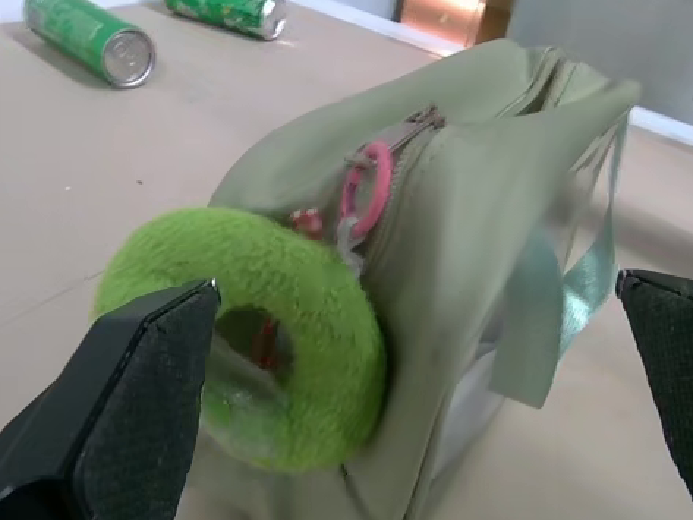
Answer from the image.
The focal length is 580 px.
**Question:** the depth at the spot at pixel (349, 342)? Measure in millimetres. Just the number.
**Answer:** 126

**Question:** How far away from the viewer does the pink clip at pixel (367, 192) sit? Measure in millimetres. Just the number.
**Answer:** 141

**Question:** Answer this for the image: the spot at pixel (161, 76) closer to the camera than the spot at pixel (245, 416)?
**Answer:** no

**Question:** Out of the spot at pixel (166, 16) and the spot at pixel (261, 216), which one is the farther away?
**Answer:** spot at pixel (166, 16)

